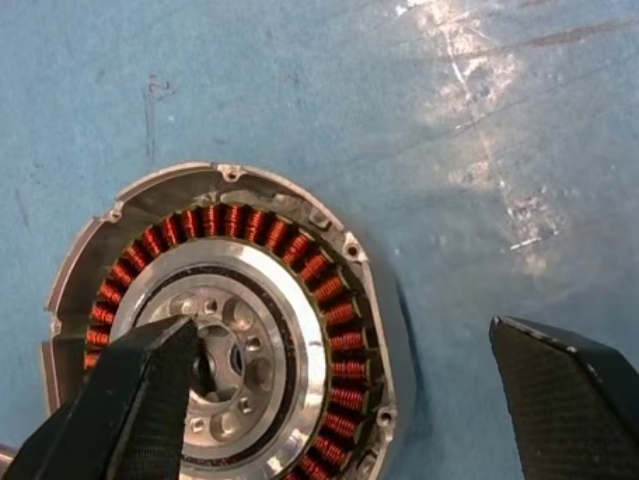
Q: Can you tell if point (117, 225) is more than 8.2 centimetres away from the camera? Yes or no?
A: Yes.
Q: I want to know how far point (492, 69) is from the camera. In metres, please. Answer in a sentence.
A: Measured from the camera, point (492, 69) is 0.142 metres away.
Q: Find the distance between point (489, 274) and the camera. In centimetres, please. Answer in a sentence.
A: From the viewpoint of this photo, point (489, 274) is 13.4 centimetres away.
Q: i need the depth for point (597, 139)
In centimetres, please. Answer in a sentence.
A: Point (597, 139) is at a depth of 13.0 centimetres.
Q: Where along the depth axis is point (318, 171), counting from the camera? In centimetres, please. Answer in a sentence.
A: Point (318, 171) lies at roughly 15.6 centimetres from the camera.
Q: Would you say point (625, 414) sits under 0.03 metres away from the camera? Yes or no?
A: No.
